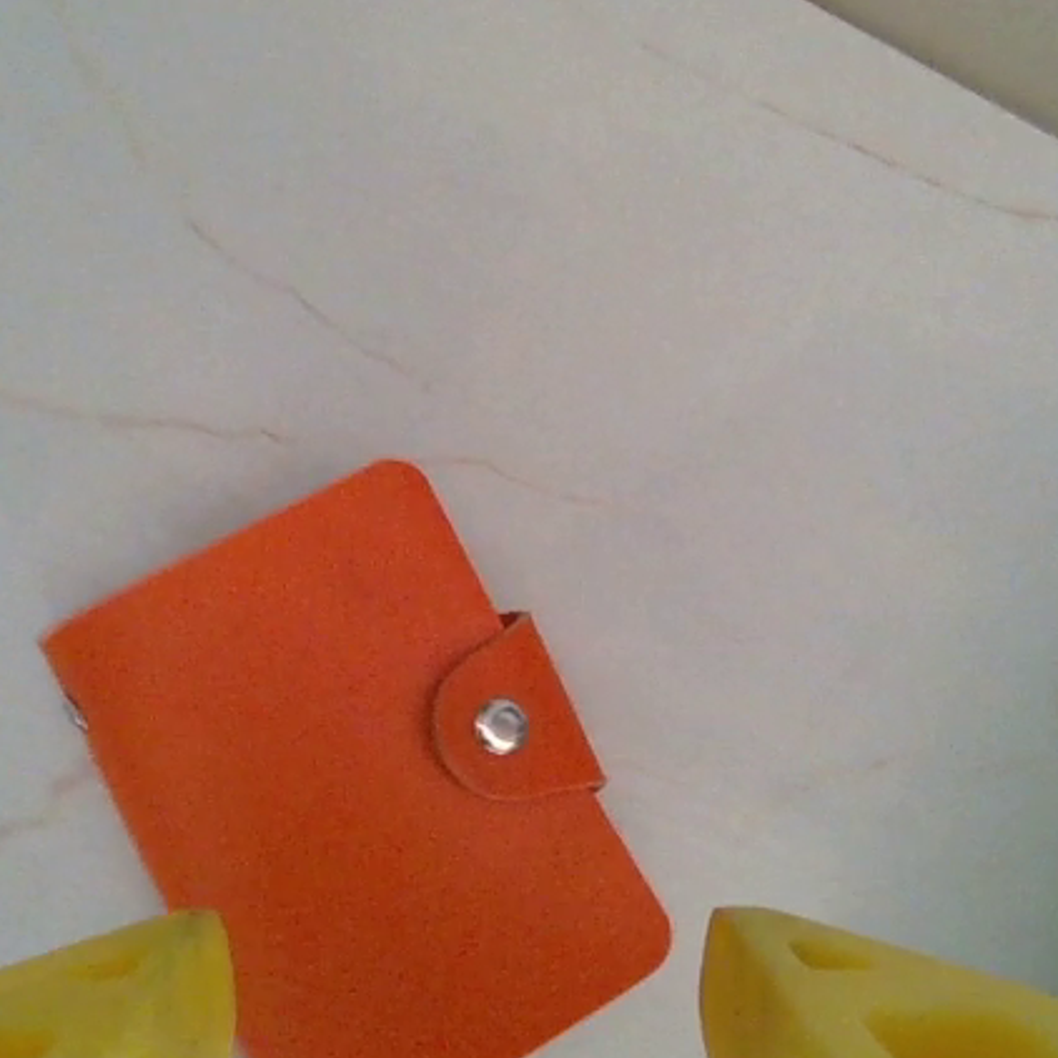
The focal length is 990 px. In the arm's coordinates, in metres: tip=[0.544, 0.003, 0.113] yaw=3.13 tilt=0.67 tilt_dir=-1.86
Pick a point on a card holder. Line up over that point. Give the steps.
Card holder: at (362, 908)
Going straight down, the gripper lands at: (375, 886)
Gap right in the picture ≈ -0.003 m
Gap up in the picture ≈ -0.003 m
Picture right, in the arm's axes = (cos(yaw), sin(yaw)) = (cos(3.13), sin(3.13)) = (-1.000, 0.012)
Picture up, in the arm's axes = (-sin(yaw), cos(yaw)) = (-0.012, -1.000)
Move = gap right × picture right + gap up × picture up = -0.003 × (-1.000, 0.012) + (-0.003) × (-0.012, -1.000) = (0.003, 0.003) m
New position = tip + move = (0.544, 0.003) + (0.003, 0.003) = (0.547, 0.006) m
Distance to move = √(0.003² + 0.003²) = 0.004 m
Lined up before the move (within 0.02 m)? 0.004 < 0.02, so yes
